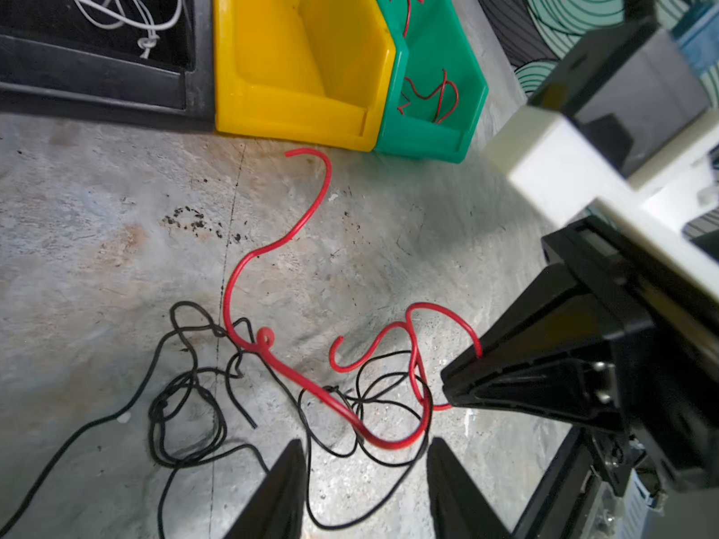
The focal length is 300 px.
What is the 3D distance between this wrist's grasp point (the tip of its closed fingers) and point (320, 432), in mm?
102

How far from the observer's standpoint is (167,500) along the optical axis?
13.8cm

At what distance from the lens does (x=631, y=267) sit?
0.122 metres

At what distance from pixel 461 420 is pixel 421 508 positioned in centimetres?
7.0

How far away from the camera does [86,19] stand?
189 mm

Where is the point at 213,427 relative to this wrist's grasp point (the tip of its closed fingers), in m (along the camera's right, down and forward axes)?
(-0.077, 0.023, 0.064)

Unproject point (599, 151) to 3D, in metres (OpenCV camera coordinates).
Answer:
(0.065, -0.030, 0.082)

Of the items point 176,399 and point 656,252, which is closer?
point 656,252

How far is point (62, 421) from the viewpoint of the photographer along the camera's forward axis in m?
0.130

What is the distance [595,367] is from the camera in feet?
0.396

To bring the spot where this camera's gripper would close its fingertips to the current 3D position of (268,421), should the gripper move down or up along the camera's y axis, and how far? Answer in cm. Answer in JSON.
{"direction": "down", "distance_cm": 2.7}

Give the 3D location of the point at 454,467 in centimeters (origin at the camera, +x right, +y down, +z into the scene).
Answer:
(2.5, 4.8, 7.7)

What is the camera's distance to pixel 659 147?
81 mm

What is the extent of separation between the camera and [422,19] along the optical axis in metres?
0.328

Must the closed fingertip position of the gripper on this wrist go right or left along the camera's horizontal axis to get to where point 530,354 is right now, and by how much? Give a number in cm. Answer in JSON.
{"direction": "right", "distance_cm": 7.1}

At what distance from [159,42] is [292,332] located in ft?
0.591

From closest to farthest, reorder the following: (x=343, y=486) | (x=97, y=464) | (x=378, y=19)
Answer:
1. (x=97, y=464)
2. (x=343, y=486)
3. (x=378, y=19)

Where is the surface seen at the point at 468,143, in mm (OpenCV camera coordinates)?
(111, -120, 311)

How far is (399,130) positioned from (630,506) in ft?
1.425

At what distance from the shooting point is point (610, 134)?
8.0cm

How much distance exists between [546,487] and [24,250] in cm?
40.0

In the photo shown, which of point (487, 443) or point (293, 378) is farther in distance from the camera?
point (487, 443)

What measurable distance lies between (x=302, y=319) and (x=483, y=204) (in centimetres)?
27.6

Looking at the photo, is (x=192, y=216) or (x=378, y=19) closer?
(x=192, y=216)

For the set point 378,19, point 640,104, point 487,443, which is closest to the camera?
point 640,104

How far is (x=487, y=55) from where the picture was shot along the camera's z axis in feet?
1.792

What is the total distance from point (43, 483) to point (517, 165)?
20.6cm
